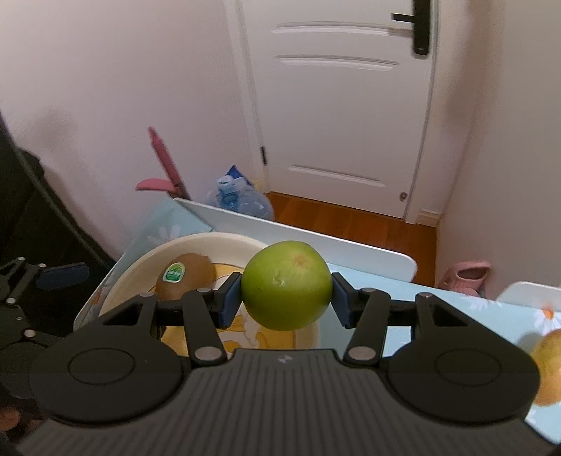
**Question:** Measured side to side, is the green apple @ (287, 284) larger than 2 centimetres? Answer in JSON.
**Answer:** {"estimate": true}

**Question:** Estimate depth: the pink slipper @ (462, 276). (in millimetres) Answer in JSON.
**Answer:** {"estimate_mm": 535}

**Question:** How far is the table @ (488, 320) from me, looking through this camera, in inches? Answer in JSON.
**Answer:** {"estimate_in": 7.0}

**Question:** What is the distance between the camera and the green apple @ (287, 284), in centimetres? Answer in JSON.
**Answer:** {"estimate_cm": 11.2}

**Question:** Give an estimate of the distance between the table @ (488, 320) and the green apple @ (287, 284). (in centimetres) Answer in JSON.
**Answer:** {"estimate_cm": 21.9}

